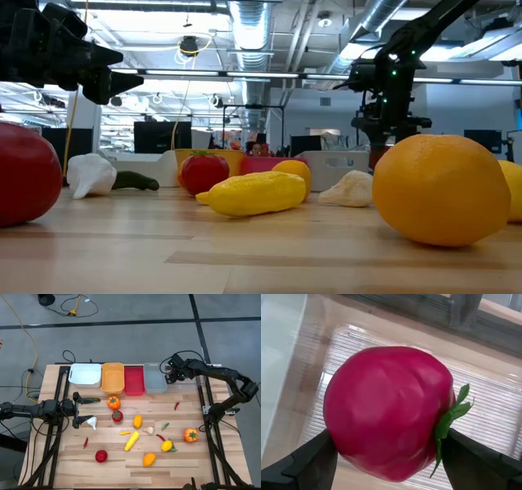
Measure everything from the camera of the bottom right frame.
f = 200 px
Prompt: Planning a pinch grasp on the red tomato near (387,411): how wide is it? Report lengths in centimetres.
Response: Approx. 5.4 cm

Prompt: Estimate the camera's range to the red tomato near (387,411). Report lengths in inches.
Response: Approx. 3.0 in

